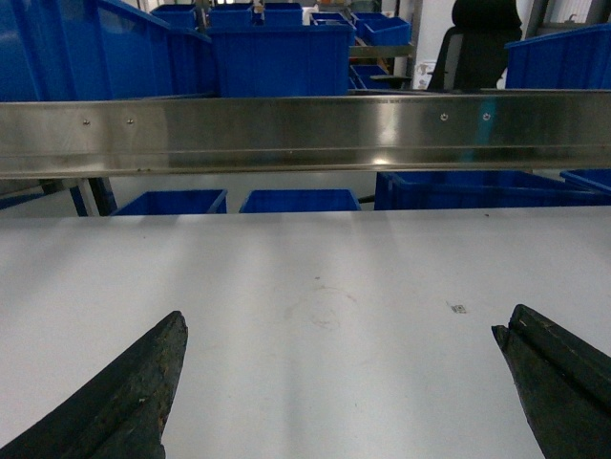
Q1. Where along the depth axis is the spot at (389, 234), counting from the camera?
A1. about 547mm

Q2. The spot at (176, 261) from the spot at (48, 365), distance?
A2. about 180mm

Q3. the depth at the spot at (176, 261)?
A3. about 493mm

Q4. Estimate the camera's range to the spot at (214, 320).
A4. about 398mm

Q5. Give the depth of the spot at (157, 426) relative to the camera.
A5. about 85mm

Q6. Tell which is farther away: the spot at (543, 42) or the spot at (48, 365).
A6. the spot at (543, 42)

Q7. What's the camera depth reading for the spot at (215, 57)?
A7. about 912mm

